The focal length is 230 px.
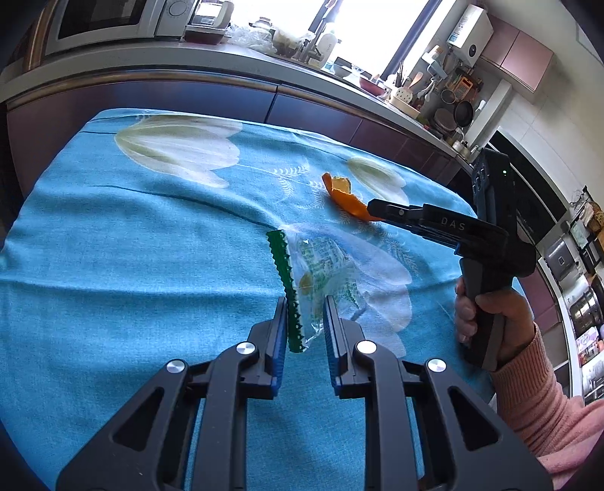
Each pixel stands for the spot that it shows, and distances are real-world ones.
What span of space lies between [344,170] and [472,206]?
1427 millimetres

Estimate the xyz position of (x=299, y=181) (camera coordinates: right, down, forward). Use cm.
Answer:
(-0.5, -7.2, 25.7)

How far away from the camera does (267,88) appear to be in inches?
18.32

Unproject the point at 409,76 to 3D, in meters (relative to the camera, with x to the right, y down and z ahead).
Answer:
(0.721, -1.159, 1.171)

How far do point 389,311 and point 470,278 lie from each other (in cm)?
8.5

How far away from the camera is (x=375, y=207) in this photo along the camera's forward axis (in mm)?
227

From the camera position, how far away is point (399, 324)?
0.599ft

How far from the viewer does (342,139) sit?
72.7 centimetres

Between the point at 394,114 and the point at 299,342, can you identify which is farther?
the point at 394,114

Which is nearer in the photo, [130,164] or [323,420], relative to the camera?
[323,420]

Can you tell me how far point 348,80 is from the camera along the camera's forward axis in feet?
3.34

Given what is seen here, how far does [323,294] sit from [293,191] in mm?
145

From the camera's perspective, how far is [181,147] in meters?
0.21

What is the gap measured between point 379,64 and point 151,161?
1693mm

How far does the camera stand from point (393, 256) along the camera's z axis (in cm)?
24.3

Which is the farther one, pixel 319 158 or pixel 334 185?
pixel 319 158

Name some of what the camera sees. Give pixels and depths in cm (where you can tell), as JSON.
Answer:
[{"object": "blue tablecloth", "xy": [132, 264], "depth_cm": 11.9}, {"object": "green-edged clear wrapper", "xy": [302, 287]}]

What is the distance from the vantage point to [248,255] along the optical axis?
165mm
